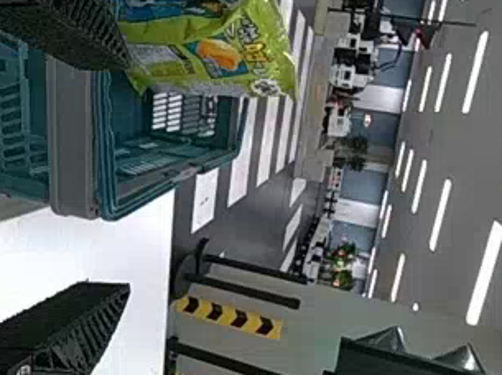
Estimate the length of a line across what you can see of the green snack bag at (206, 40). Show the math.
Real size ≈ 10.8 cm
Opposite edges: (201, 4), (214, 94)
Size in the image = √((214 − 201)² + (94 − 4)²) = 91 px
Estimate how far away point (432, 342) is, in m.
2.551
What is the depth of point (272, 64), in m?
0.397
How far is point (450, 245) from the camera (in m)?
5.271
